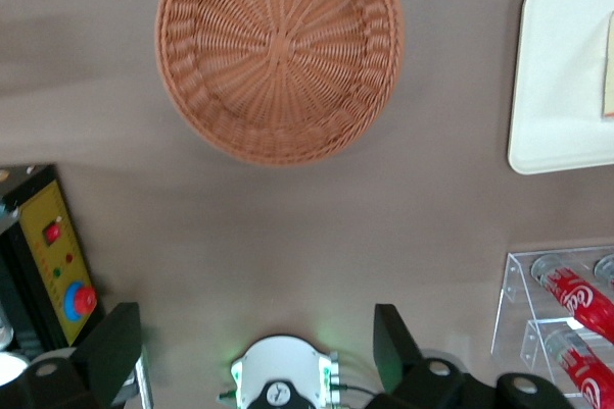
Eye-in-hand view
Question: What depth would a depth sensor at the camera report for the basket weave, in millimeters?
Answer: 497 millimeters

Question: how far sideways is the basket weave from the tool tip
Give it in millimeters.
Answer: 1 millimeter to the right

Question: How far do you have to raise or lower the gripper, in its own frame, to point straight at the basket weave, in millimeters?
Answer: 187 millimeters up

